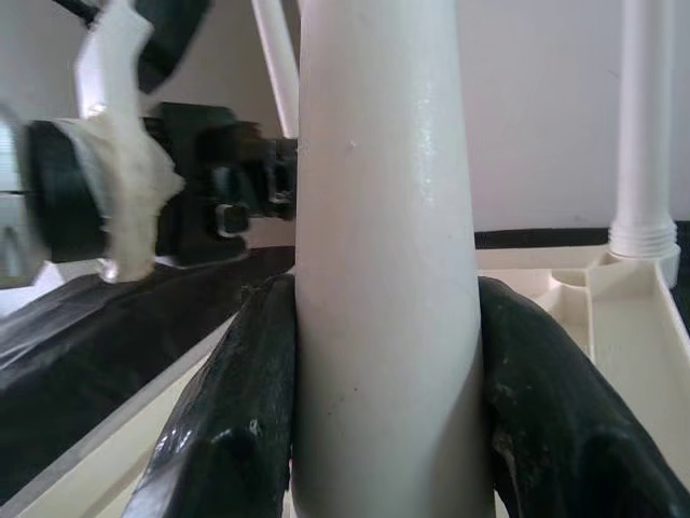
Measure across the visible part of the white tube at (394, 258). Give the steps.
True span ≈ 3.1 cm
Edges: (297, 258), (473, 258)
Apparent span = 473 − 297 = 176 px
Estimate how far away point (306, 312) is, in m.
0.074
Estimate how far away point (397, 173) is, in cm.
7.0
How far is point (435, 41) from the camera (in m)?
0.075
